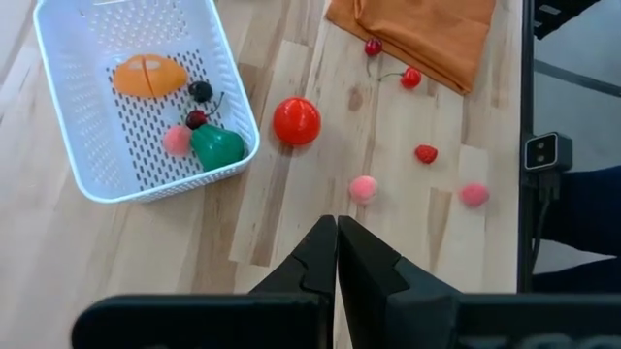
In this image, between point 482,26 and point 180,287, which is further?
point 482,26

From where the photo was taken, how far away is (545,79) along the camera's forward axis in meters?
1.583

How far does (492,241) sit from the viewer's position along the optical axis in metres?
0.407

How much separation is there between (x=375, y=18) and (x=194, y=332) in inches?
18.63

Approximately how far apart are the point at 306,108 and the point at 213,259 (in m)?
0.191

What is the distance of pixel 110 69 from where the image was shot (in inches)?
13.65

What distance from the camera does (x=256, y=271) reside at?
0.339 meters

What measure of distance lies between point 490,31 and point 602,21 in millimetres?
1994

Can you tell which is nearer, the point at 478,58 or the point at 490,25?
the point at 478,58

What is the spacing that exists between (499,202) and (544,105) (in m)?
1.493

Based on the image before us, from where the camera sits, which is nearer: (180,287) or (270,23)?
(180,287)

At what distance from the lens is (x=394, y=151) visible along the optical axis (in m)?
0.403

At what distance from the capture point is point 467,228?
403 millimetres

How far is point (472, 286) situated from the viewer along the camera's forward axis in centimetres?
38.9

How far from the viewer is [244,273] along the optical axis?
13.23 inches

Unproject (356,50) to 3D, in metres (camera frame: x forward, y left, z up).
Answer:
(0.422, -0.059, 0.171)

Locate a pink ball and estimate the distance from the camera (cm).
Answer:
[176, 138], 32.4 cm

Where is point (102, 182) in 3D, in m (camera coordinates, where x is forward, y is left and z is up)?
(0.279, 0.188, -0.005)
